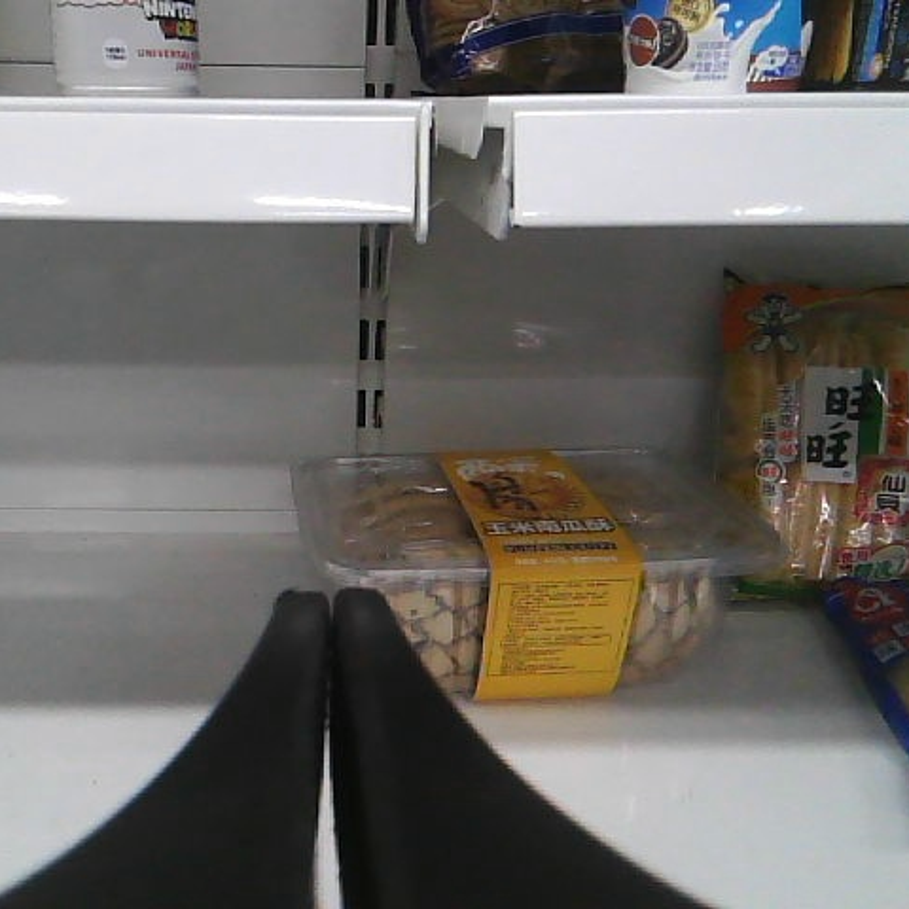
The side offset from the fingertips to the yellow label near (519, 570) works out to 9.2cm right.
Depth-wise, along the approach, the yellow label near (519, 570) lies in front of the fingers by 28.3cm.
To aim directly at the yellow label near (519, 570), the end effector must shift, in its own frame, down.
